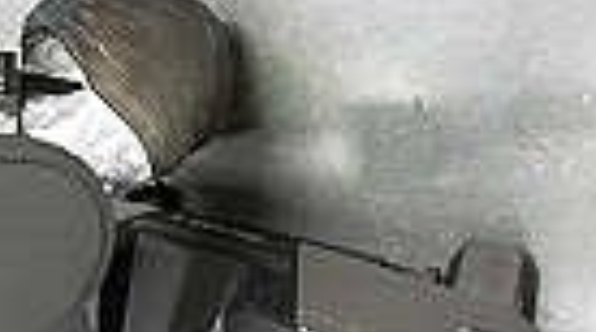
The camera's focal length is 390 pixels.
**What's the depth of the spot at pixel (x=136, y=252) in this frame? (Unit: cm) A rough figure will do. Write numbers in words.**
forty-seven centimetres

**Does the spot at pixel (x=84, y=260) sit beyond the 20 centimetres mark from the camera? (yes/no)**
yes

**What depth would a depth sensor at the camera report for the spot at pixel (x=524, y=226)? (Unit: cm) A rough figure will do. Write numbers in words.**
forty-four centimetres

**Does the gap between the lens and the spot at pixel (x=399, y=161) exceed 120 centimetres? (yes/no)**
no

**Is the spot at pixel (x=183, y=148) more than 70 centimetres from where the picture was taken? (yes/no)**
no

**Is the spot at pixel (x=559, y=178) more in the foreground than the spot at pixel (x=304, y=161)? (yes/no)**
yes

**How far is the spot at pixel (x=136, y=252) to the spot at pixel (x=84, y=260)? (Unit: cm) A rough figure will do. Write numbers in words.**
nineteen centimetres

